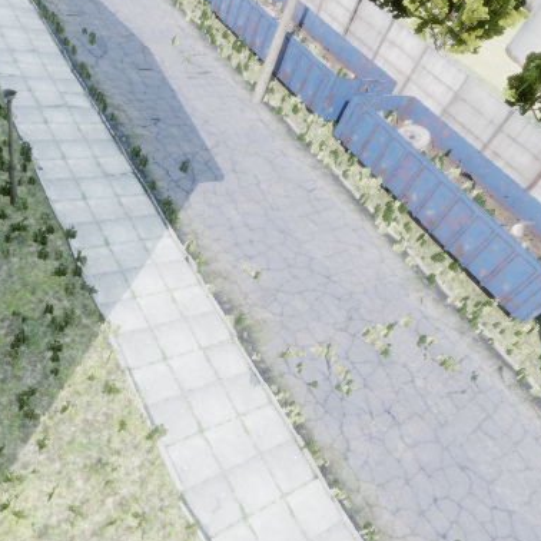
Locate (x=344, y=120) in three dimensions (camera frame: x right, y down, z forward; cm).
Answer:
(332, -686, 2201)

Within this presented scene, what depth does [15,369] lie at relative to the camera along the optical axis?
30.6 ft

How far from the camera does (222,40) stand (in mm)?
26422

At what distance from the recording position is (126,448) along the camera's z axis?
9.10 m

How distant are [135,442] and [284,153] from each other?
14225mm

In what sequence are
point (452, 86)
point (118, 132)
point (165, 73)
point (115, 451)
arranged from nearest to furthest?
point (115, 451) < point (118, 132) < point (165, 73) < point (452, 86)

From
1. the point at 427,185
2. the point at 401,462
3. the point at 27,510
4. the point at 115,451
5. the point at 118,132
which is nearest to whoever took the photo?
the point at 27,510

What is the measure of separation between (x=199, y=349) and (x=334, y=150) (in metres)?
13.1

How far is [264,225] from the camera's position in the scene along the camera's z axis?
1609 centimetres

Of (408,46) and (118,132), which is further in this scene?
(408,46)

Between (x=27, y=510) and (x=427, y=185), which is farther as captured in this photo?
(x=427, y=185)

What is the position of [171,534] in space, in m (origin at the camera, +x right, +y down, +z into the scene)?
(-1.91, 5.04, 8.32)

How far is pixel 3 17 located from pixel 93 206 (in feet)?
39.8

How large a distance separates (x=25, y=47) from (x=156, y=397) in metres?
16.1

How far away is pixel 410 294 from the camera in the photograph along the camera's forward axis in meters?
16.5

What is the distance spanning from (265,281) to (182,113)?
9273 millimetres

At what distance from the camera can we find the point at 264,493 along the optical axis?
9574mm

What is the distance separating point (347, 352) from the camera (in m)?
13.4

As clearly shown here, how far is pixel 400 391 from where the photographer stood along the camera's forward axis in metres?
13.1

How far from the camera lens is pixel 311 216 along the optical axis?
17532mm

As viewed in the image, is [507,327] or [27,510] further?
[507,327]

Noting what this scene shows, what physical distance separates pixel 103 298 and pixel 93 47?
1424 cm

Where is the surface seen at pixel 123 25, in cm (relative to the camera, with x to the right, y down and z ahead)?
(-741, -1220, 2318)
